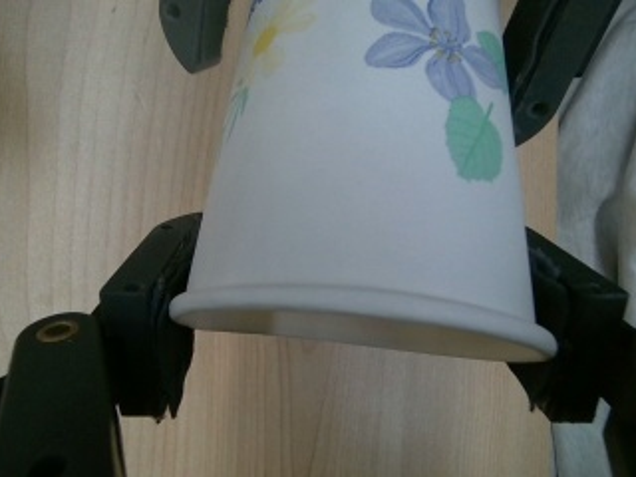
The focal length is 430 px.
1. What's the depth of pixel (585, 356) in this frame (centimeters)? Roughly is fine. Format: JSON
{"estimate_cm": 7}
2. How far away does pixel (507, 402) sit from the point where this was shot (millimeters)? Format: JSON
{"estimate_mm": 214}
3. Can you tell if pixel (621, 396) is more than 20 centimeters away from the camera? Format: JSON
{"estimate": false}
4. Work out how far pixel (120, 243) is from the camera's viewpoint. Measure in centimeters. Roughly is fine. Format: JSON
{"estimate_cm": 17}
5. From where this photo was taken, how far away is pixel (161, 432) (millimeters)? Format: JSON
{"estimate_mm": 172}
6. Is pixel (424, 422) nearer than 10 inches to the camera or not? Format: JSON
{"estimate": true}
